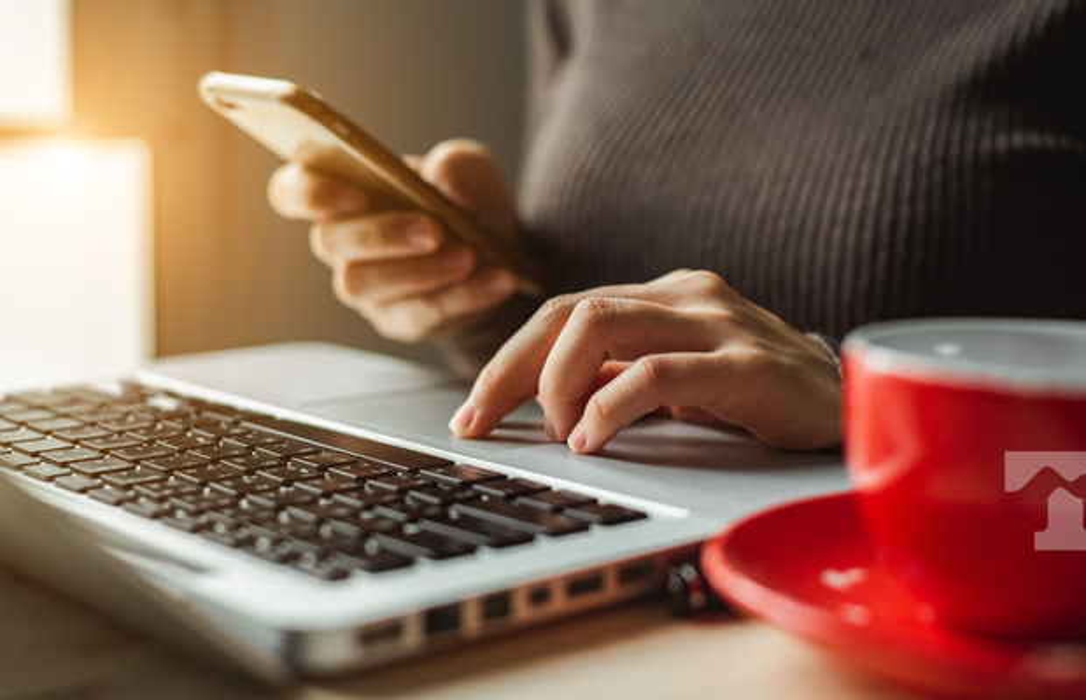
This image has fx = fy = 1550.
**Question:** the depth at the laptop touchpad at (431, 417)? Round it. Tell me briefly.
**Answer:** Roughly 57 cm.

